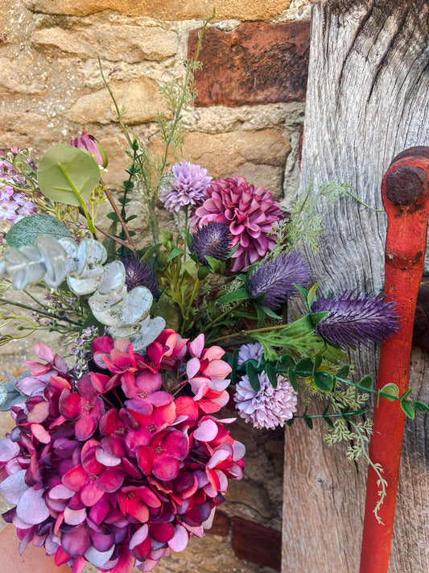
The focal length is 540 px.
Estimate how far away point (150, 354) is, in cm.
54.2
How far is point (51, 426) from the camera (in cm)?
51.7
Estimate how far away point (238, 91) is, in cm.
75.4
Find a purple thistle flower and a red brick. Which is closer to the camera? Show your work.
Purple thistle flower: pixel (356, 318), depth ≈ 55.2 cm
Red brick: pixel (253, 64), depth ≈ 73.6 cm
Compare the depths: 55.2 < 73.6
Closer: purple thistle flower
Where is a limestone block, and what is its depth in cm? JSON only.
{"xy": [112, 42], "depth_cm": 78.2}
